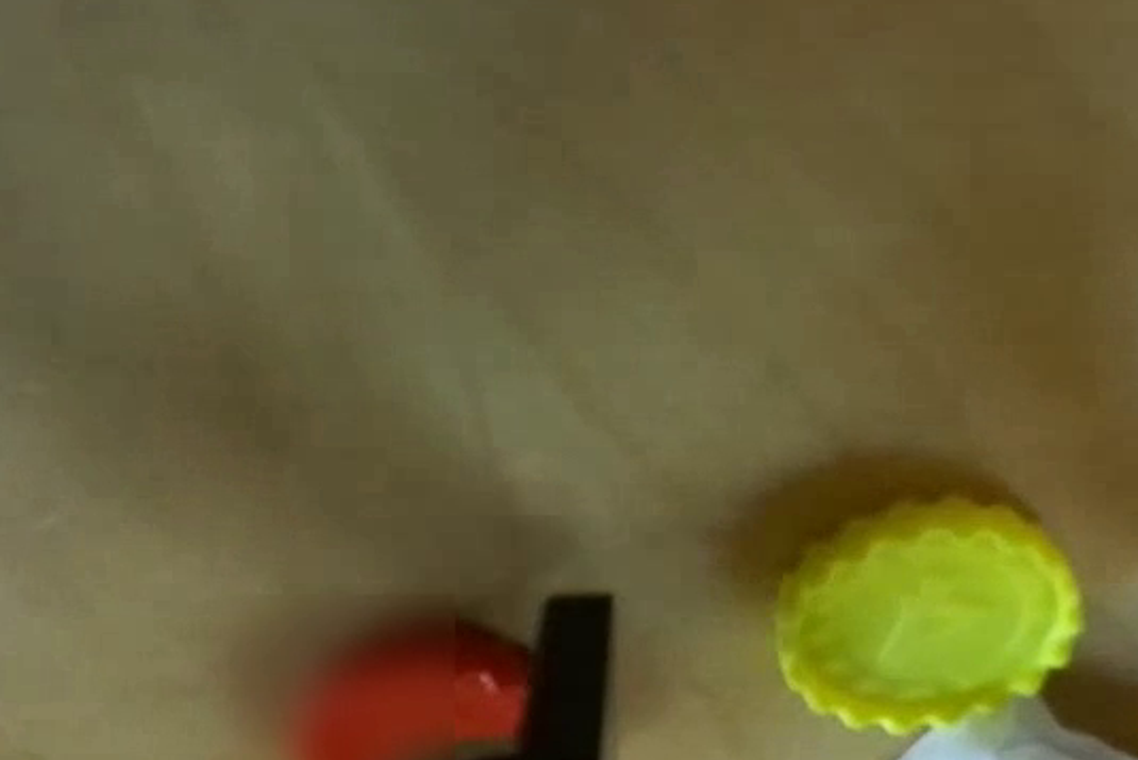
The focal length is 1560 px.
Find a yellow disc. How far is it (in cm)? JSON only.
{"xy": [932, 599], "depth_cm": 16.3}
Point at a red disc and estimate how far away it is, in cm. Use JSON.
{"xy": [422, 690], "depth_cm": 16.8}
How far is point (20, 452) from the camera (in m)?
0.149
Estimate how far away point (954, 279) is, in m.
0.140
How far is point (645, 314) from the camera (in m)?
0.142
